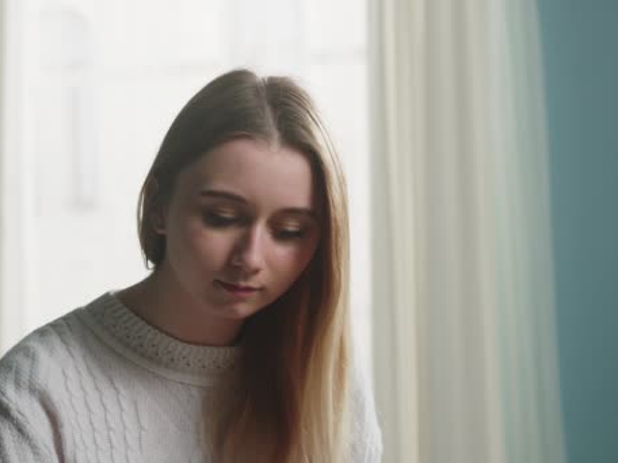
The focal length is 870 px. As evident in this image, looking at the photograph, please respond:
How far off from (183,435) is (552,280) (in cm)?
110

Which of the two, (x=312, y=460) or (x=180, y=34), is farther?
(x=180, y=34)

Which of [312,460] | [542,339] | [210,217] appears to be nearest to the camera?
[210,217]

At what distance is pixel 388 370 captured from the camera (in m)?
2.04

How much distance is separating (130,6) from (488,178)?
107cm

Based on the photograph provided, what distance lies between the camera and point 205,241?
3.45 ft

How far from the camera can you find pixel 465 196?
203 centimetres

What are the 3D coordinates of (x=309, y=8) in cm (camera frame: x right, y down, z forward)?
(0, -58, 224)

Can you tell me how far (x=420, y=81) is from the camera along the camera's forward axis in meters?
2.04

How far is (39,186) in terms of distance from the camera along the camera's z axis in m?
2.40

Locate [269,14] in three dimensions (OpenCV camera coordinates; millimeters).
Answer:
(-103, -558, 2224)

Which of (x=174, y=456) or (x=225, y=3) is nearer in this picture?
(x=174, y=456)

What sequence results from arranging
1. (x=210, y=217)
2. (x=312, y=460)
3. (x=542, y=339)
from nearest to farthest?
1. (x=210, y=217)
2. (x=312, y=460)
3. (x=542, y=339)

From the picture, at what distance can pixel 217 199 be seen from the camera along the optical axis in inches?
41.1

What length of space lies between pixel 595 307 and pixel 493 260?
11.0 inches

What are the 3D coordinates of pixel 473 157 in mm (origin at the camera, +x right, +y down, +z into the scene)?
(378, -170, 2009)

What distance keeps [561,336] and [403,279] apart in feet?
1.34

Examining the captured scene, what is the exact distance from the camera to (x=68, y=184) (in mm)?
2399

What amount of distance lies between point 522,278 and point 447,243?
0.61 ft

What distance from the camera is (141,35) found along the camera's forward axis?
2345mm

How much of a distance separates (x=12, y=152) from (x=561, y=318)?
1.45 meters

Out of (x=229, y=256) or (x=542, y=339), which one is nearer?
(x=229, y=256)

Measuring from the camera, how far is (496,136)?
6.62 ft
